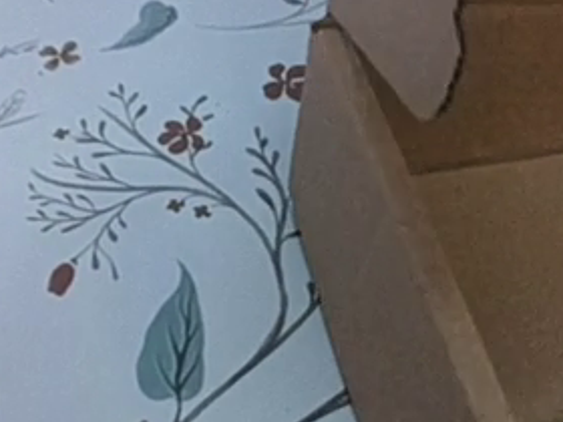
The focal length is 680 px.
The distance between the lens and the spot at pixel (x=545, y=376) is 14.0 centimeters.
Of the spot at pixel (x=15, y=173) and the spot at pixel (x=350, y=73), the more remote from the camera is the spot at pixel (x=15, y=173).
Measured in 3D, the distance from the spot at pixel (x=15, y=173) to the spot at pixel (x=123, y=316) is 5.0 centimeters.
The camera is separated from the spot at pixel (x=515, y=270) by 15.5 centimeters.
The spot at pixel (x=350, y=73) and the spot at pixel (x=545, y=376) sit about 8.0 centimeters from each other.
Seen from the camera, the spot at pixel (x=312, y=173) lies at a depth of 13.9 centimeters.
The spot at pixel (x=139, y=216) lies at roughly 16.0 centimeters from the camera.
